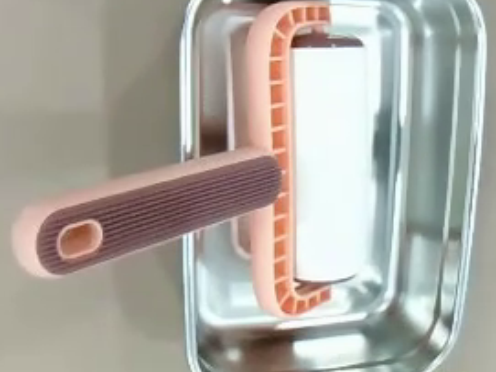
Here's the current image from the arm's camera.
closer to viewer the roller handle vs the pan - the roller handle
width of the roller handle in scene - 2.4 centimetres
